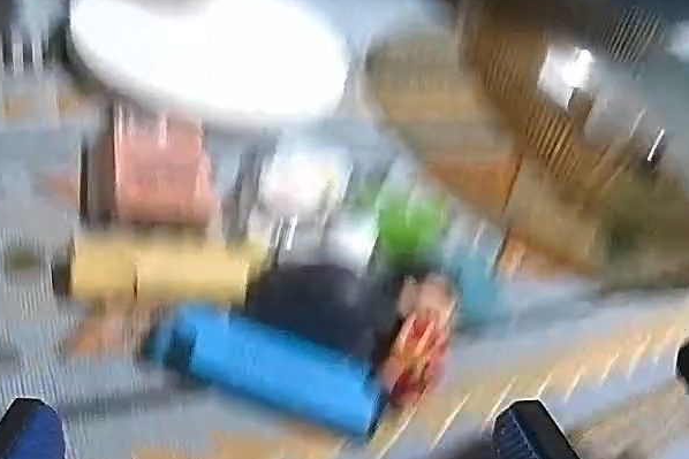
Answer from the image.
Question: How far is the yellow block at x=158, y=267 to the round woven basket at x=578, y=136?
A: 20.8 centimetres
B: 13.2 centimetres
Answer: A

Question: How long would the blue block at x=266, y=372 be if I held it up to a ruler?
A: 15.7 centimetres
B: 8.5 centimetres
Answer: B

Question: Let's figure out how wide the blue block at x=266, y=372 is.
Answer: 2.7 centimetres

